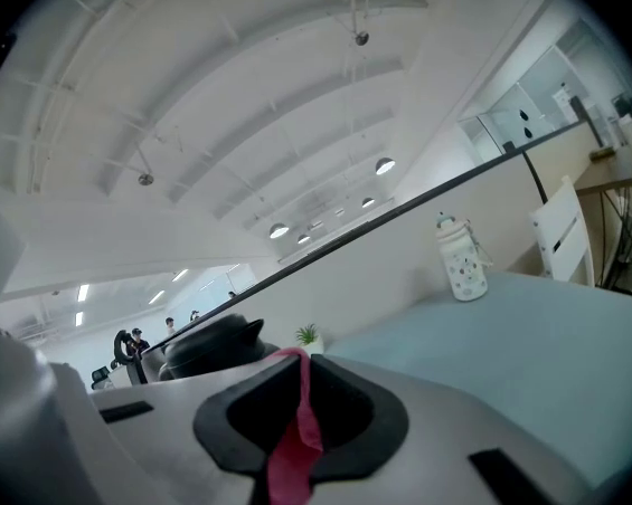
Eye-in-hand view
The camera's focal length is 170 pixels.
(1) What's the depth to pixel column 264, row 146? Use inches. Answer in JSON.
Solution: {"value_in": 127.0}
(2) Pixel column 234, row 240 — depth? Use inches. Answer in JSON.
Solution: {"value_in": 190.8}
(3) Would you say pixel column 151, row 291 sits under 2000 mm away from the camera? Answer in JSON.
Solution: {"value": false}
